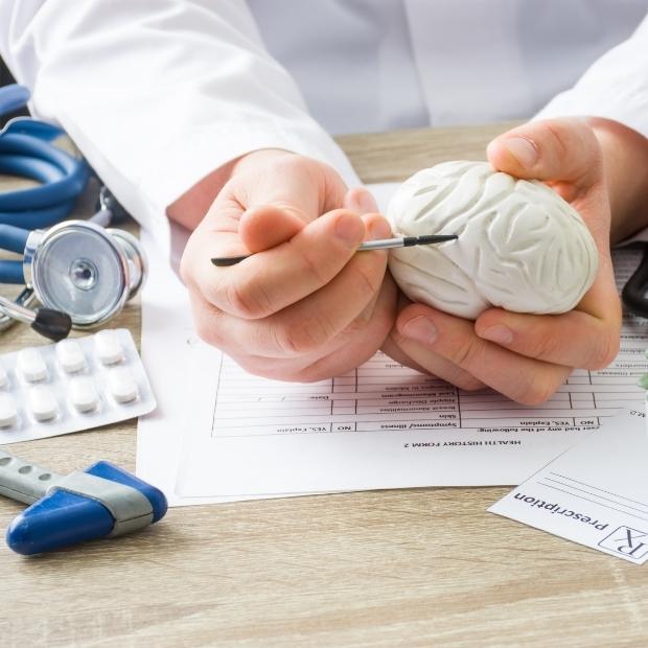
Along the viewing direction, how far away is the stethoscope chest piece, in centimetres?

73.3

The pen at (366,245) — depth, in centimetres?

59.2

What's the straight distance from the white paper form at (169,372) over to the stethoscope chest piece at (84,270), in centimetres?

7.5

Does the camera see the brain model at (489,241) from a shorter distance than the white paper form at (169,372)? Yes or no?

yes

How far from the camera would you say pixel (184,376) is, in centimetres?

69.0

Depth to pixel (511,297), please. Report lengths in centimetres.

61.5

What's the z-distance of pixel (241,490) from the camera, in centimetres?

60.4

distance from camera to pixel (140,410), in centimetres?

65.9

